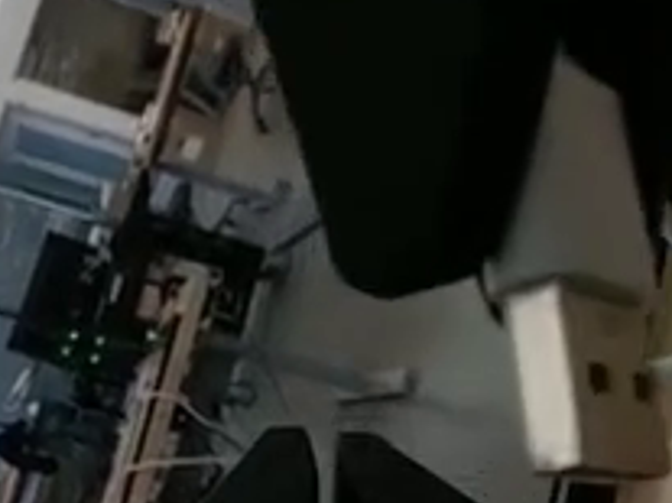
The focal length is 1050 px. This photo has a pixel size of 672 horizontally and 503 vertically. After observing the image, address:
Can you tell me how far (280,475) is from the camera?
8.9 cm

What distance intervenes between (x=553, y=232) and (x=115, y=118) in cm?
489.2

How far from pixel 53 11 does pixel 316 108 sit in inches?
199.27

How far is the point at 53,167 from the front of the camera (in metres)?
4.703

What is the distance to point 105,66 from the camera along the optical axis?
191.32 inches

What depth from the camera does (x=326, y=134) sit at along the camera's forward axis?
76 mm

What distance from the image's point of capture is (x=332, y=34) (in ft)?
0.246

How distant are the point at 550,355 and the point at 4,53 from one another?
4.984 metres

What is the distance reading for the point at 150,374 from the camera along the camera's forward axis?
319.8 centimetres

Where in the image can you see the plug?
(582, 374)

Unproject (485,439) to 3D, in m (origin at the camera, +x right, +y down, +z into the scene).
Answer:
(0.359, 0.464, 2.627)

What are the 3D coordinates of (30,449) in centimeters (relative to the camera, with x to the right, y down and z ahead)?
(-112.8, 72.8, 376.4)

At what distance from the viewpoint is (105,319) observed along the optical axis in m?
3.545

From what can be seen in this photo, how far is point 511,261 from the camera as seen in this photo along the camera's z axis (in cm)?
7.5

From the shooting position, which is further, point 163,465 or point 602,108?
point 163,465

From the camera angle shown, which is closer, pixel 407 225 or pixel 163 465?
pixel 407 225

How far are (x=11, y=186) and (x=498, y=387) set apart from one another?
2.797 metres
